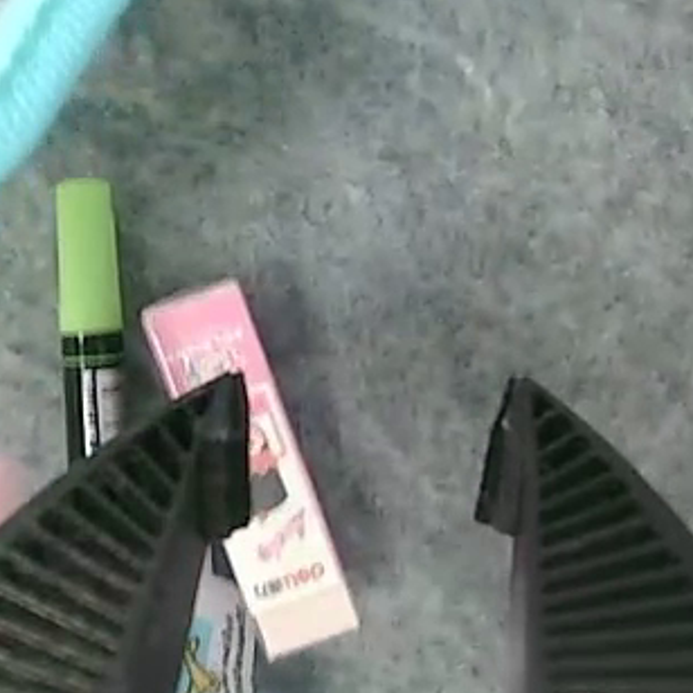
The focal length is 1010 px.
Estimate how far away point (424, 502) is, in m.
0.177
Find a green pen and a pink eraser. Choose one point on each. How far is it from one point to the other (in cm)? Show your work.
Green pen: pixel (88, 289), depth ≈ 16.7 cm
Pink eraser: pixel (199, 329), depth ≈ 16.0 cm
Difference in the image plane ≈ 2.0 cm
Depth difference = 16.7 - 16.0 = 0.7 cm
Straight-line distance = √(difference in the image plane² + depth difference²) = √(2.0² + 0.7²) = 2.1 cm
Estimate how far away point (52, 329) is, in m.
0.174
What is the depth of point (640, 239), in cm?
18.1
